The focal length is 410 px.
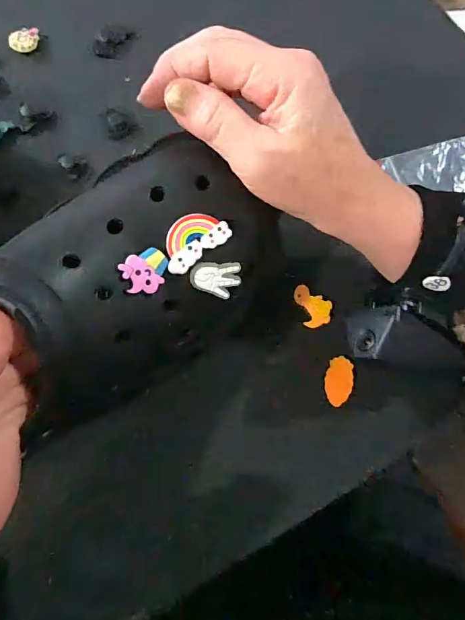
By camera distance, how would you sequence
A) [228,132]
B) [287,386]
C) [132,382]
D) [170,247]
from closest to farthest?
[228,132]
[170,247]
[132,382]
[287,386]

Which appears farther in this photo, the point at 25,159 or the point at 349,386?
the point at 25,159

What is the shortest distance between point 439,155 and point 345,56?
0.17m

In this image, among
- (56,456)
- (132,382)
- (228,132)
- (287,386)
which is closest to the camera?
(228,132)

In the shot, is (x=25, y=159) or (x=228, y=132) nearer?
(x=228, y=132)

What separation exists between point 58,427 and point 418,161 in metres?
0.31

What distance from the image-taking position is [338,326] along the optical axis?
28.7cm

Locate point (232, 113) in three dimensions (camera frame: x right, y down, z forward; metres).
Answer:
(0.000, -0.088, 0.174)

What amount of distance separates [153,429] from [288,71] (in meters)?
0.21

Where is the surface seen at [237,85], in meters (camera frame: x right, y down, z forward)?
(0.002, -0.102, 0.175)

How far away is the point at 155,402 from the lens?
0.26 meters

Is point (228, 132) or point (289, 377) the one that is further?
point (289, 377)

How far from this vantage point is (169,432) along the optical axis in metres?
0.27

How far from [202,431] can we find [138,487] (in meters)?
0.05

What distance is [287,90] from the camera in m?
0.17

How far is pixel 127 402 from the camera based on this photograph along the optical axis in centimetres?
25.4

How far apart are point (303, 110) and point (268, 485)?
22.2cm

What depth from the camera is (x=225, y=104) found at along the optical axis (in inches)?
6.87

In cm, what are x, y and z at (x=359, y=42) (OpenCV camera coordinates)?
(12.6, -26.8, 37.9)

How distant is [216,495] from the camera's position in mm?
270

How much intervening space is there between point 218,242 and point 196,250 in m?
0.01

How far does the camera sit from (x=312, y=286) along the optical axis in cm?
29.2

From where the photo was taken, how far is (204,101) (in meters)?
0.17
